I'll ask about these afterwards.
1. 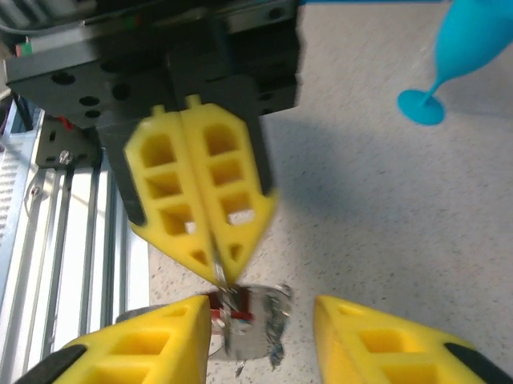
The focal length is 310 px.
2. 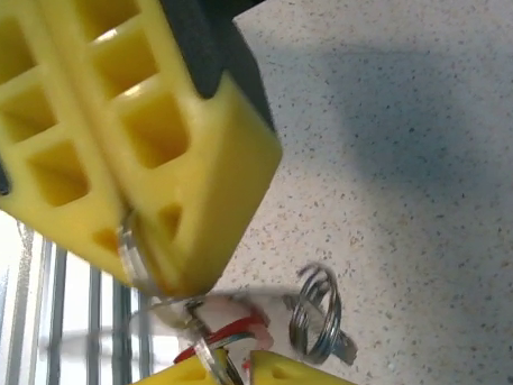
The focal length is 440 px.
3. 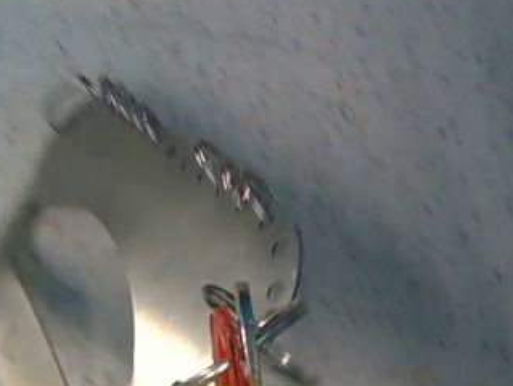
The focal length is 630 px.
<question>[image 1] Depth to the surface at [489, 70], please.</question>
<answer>0.544 m.</answer>
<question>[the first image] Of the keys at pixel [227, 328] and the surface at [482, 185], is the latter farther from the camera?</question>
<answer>Yep.</answer>
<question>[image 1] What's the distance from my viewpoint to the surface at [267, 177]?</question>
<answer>0.105 m.</answer>
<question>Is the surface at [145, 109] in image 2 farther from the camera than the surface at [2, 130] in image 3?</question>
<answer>Nope.</answer>
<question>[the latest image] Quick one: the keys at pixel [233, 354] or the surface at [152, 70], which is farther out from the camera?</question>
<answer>The surface at [152, 70].</answer>
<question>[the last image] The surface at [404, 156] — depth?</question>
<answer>0.241 m.</answer>
